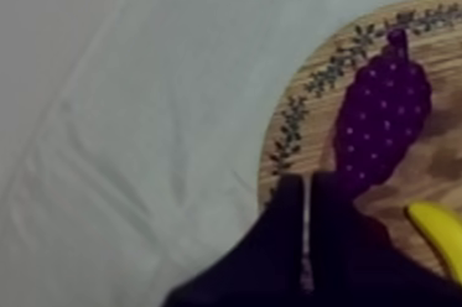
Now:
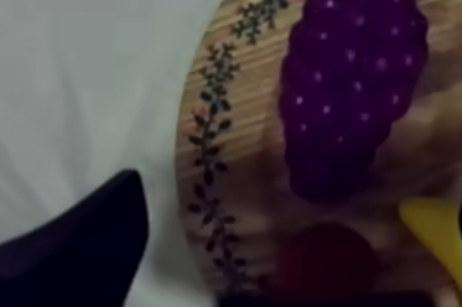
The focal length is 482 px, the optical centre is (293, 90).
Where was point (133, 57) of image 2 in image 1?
[231, 100]
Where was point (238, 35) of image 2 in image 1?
[309, 91]
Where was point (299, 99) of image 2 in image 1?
[349, 130]
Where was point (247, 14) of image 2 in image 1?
[316, 77]
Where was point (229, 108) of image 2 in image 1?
[300, 138]
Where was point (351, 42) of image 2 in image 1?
[383, 98]
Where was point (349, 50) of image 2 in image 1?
[383, 101]
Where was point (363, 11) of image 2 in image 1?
[392, 80]
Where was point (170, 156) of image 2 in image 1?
[252, 170]
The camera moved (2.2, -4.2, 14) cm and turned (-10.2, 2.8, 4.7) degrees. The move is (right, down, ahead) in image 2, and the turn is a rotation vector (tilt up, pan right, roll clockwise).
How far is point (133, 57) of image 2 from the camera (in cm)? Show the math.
In image 1: (231, 100)
Lens distortion: too large to triangulate
Estimated depth ~ 30.2 cm
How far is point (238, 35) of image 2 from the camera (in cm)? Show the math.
In image 1: (309, 91)
Lens distortion: small
Without the rotation = (309, 91) rotated by (10.2, -2.8, -4.7) degrees = (282, 4)
Parallax in x = 282 - 238 = 44 px
Pixels from centre = 282 - 293 = -11 px
Depth = (focal length * move right - pixels from centre * move ahead) / parallax = (482 * 2.2 - (-11) * 14) / 44 = (1060.4 - (-154)) / 44 = 1214.4 / 44 = 27.6 cm
